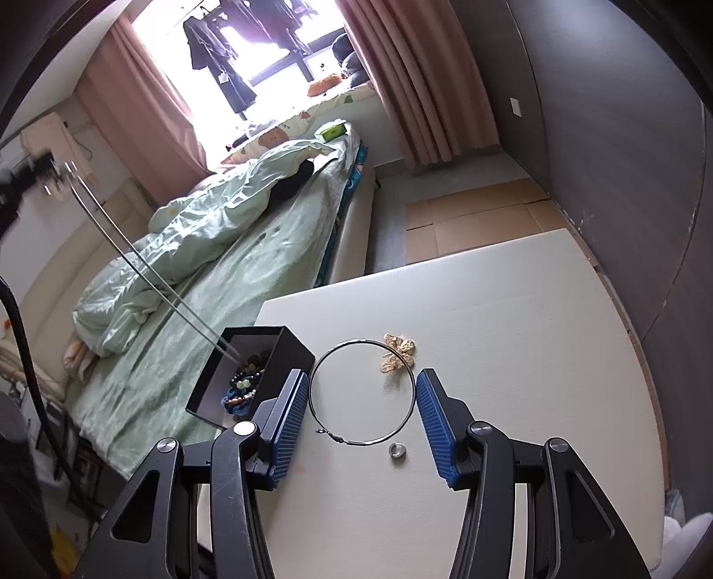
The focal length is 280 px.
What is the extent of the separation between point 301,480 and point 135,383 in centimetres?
52.5

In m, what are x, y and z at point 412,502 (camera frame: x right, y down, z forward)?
(0.038, 0.141, 0.159)

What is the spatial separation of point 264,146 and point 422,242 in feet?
4.211

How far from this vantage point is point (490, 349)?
21.3 cm

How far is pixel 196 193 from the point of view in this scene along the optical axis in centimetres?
122.0

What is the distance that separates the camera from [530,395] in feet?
0.562

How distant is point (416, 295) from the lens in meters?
0.290

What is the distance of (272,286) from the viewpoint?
0.465 metres

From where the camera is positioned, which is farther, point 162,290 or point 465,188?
point 465,188

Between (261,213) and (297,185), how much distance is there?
5.43 inches

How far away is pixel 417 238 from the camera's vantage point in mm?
1098

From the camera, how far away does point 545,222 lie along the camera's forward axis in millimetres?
838

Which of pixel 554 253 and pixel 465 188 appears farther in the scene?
pixel 465 188

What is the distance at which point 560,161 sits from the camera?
2.237 ft

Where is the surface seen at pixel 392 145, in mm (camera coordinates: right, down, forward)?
(198, -986, 1466)

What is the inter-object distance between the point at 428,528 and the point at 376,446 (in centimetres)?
8.2

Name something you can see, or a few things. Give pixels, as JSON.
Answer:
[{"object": "wire hoop", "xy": [361, 392]}]

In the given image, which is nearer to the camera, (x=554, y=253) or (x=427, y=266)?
(x=554, y=253)
